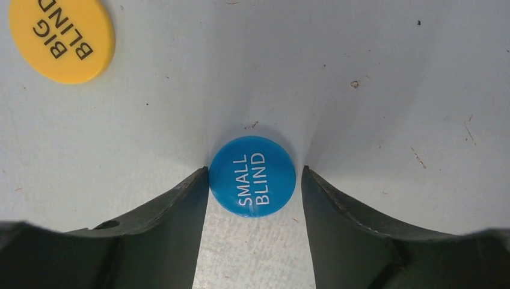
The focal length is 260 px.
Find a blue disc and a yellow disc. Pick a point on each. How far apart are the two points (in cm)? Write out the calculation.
Blue disc: pixel (252, 171), depth ~ 14.4 cm
Yellow disc: pixel (62, 32), depth ~ 12.7 cm
Gap across the image ~ 11.7 cm
Depth gap = 14.4 - 12.7 = 1.7 cm
Straight-line distance = sqrt(gap across the image**2 + depth gap**2) = sqrt(11.7**2 + 1.7**2) = 11.8 cm
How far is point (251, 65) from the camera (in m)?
0.133
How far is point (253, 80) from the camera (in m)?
0.136
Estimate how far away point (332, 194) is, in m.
0.103
